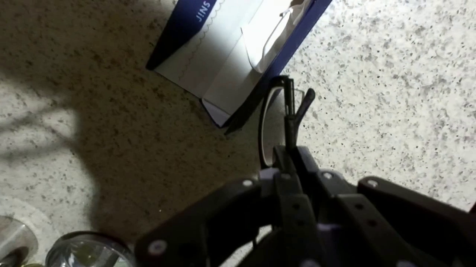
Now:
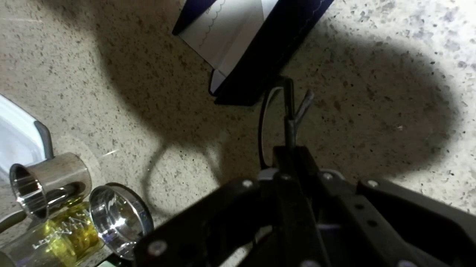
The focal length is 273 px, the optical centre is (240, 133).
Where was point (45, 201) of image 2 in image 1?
out of view
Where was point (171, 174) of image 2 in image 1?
[154, 204]
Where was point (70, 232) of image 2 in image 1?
out of view
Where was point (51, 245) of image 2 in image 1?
out of view
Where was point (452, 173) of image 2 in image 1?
[394, 148]
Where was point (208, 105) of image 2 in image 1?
[193, 132]
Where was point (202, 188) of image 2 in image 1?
hidden
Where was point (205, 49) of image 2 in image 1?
[186, 81]
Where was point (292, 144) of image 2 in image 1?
on the gripper
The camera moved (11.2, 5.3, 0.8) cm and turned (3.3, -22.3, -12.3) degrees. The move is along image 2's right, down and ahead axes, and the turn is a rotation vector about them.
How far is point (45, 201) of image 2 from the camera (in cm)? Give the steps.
Same point in image 1: out of view, so can't triangulate
Estimated depth ≈ 44.9 cm
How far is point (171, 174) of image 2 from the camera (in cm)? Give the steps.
Same point in image 1: (154, 204)
Lens distortion: small
With the camera's turn undone = (154, 204) rotated by (-3.3, 22.3, 12.3) degrees = (248, 209)
Parallax in x = 248 - 171 = 77 px
Pixels from centre = 248 - 240 = 8 px
Depth = (focal length * move right - pixels from centre * move ahead) / parallax = (273 * 11.2 - 8 * 0.8) / 77 = (3057.6 - 6.4) / 77 = 3051.2 / 77 = 39.6 cm
